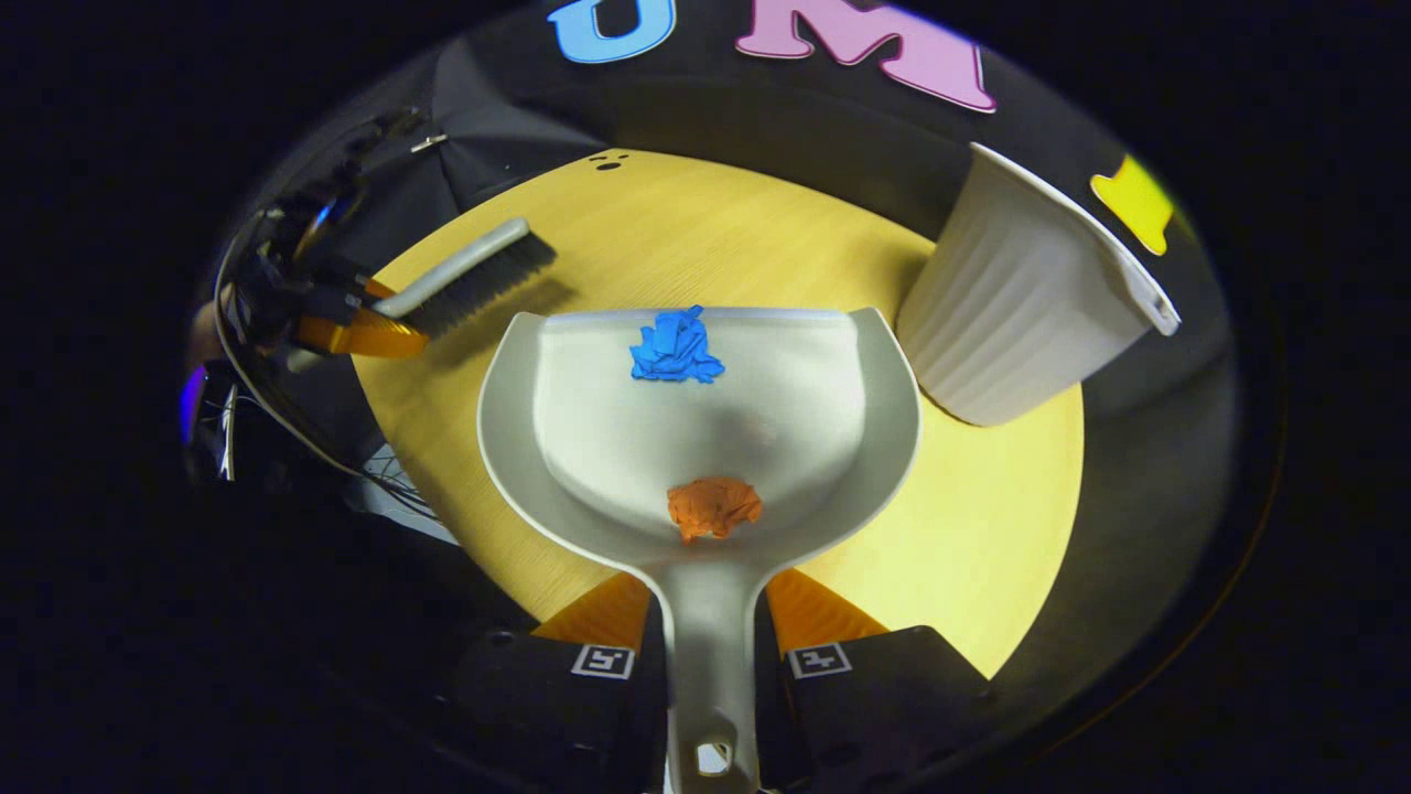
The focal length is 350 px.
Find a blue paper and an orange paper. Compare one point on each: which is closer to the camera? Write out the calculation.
Blue paper: pixel (674, 356), depth: about 17.6 cm
Orange paper: pixel (712, 503), depth: about 14.7 cm
Compare the depths: 14.7 < 17.6
Closer: orange paper
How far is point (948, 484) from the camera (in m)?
0.214
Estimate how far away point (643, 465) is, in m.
0.159
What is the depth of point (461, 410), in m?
0.252
